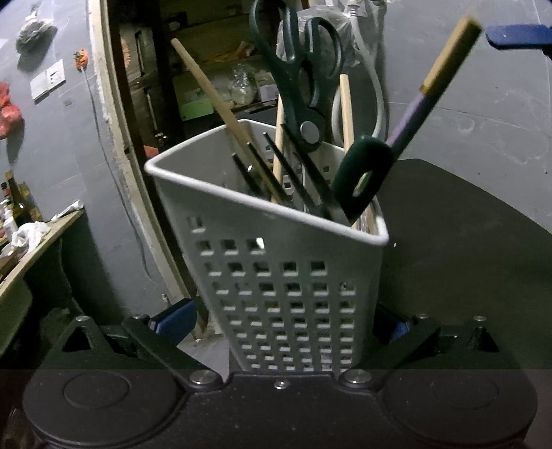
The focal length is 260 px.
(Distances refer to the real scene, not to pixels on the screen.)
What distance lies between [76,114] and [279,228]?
955 millimetres

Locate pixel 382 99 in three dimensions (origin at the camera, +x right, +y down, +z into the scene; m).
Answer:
(0.307, -0.370, 0.665)

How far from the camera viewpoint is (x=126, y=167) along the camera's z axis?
76.5cm

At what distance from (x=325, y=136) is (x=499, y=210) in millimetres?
366

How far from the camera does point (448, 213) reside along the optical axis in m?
0.346

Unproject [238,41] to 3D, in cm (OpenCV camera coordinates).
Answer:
(-29.1, -138.4, 163.2)

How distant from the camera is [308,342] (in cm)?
10.5

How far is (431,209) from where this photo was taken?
366 millimetres

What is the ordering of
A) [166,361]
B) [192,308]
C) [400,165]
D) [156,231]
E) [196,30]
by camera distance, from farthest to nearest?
[196,30]
[156,231]
[400,165]
[192,308]
[166,361]

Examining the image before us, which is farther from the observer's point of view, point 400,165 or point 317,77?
point 400,165

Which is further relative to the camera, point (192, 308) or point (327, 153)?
point (327, 153)

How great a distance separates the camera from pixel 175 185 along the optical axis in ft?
0.255

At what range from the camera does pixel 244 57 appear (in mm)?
1679

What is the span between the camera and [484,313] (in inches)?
7.03

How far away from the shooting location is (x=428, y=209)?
0.368 m

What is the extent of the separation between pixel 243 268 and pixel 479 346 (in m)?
0.093

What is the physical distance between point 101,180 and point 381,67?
972 millimetres

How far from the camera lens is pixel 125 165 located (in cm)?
76.0

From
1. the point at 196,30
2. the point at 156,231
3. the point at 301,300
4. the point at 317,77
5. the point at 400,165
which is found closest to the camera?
the point at 301,300

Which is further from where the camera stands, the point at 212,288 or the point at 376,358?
the point at 212,288

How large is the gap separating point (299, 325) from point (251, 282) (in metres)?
0.028

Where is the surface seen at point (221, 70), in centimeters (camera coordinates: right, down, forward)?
(-41.9, -118.1, 174.7)

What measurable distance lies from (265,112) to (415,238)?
96.7cm
